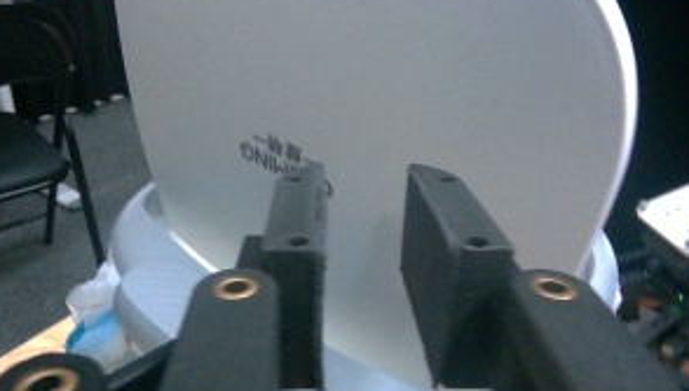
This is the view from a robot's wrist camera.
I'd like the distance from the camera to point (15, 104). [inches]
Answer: 77.0 in
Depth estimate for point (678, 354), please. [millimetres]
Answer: 363 mm
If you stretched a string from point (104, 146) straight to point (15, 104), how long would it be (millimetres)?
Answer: 390 mm
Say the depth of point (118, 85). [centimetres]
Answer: 238.3 cm
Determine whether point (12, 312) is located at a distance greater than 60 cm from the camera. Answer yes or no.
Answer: yes
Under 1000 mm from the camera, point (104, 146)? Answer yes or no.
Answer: no
